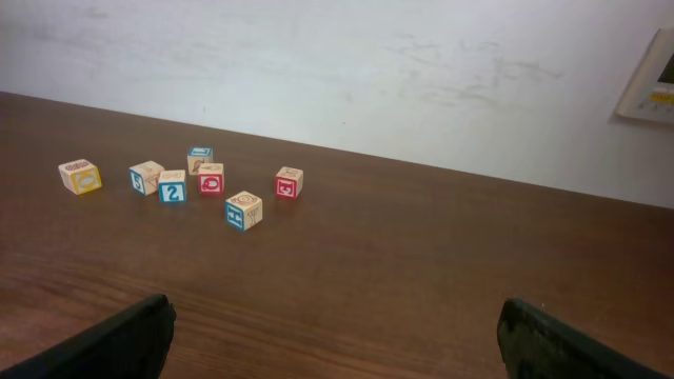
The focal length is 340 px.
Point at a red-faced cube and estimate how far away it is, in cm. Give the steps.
Location: (212, 170)
Endpoints: (211, 163), (211, 194)
Apparent span = 194 - 163 = 31 px
Physical span ≈ 4.1 cm
Distance = focal length · physical span / apparent span = 340 · 4.1 / 31 = 45.0 cm
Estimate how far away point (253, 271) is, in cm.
34.4
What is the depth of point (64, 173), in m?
0.408
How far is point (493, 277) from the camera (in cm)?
37.7
